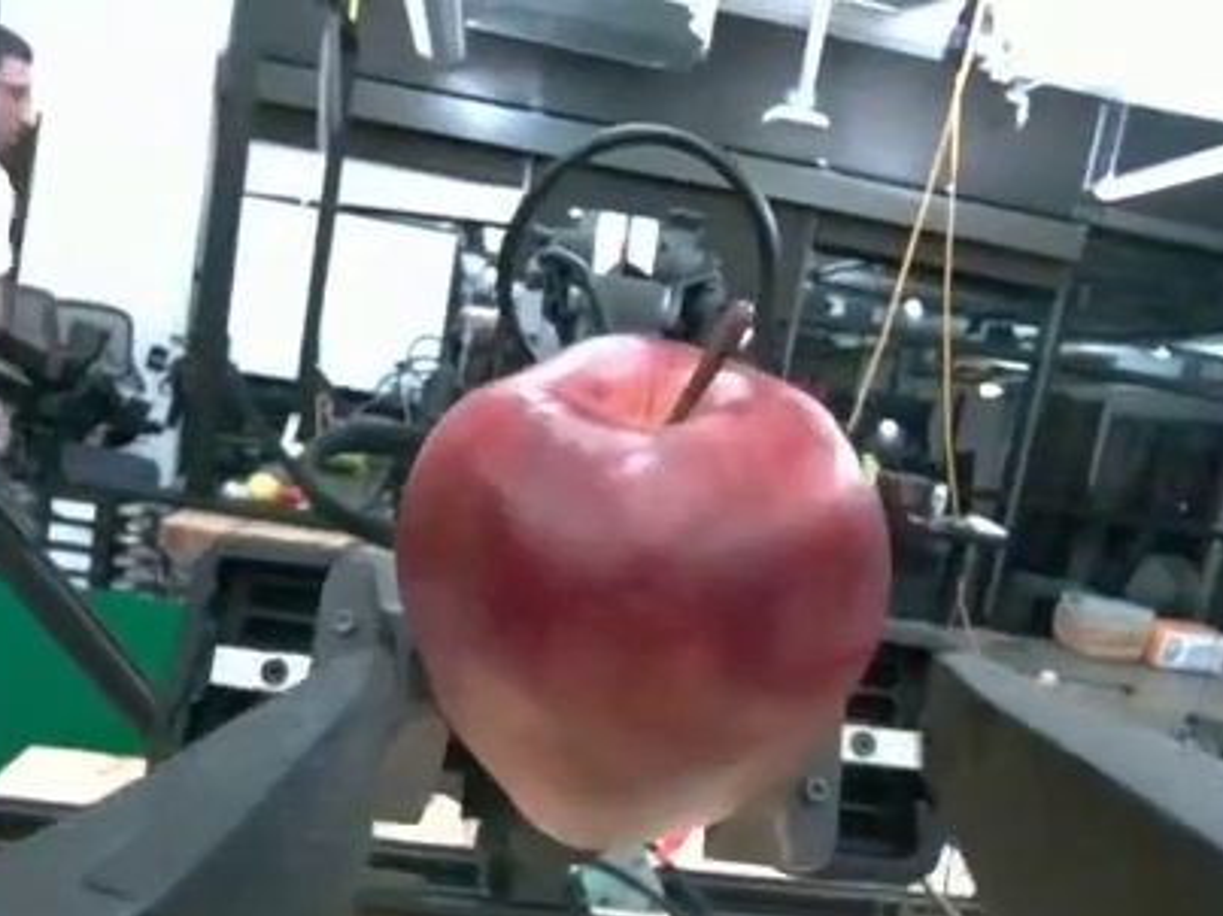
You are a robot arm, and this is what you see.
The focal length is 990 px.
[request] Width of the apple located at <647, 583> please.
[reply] Something like 6.1cm.
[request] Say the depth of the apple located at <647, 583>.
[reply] I'd estimate 10.9cm.
